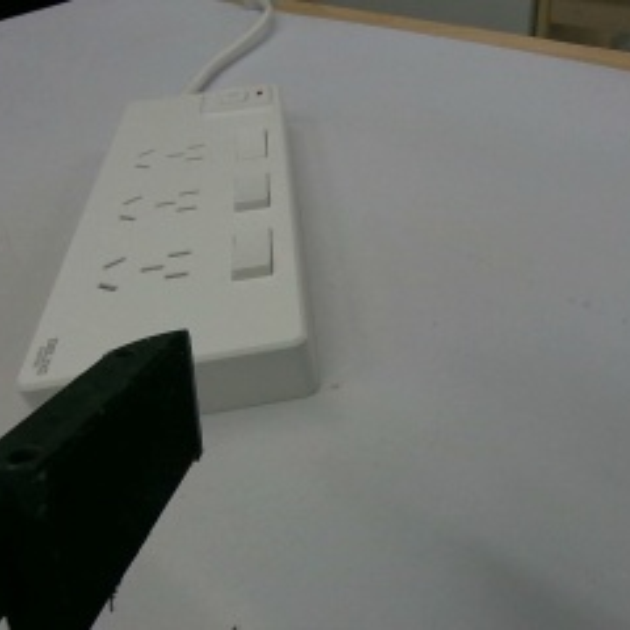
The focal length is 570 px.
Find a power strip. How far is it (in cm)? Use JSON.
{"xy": [182, 258], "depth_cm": 20.4}
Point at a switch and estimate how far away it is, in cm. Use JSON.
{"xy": [253, 248], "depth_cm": 20.6}
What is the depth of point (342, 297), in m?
0.222
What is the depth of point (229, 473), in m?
0.165
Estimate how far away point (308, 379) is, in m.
0.181
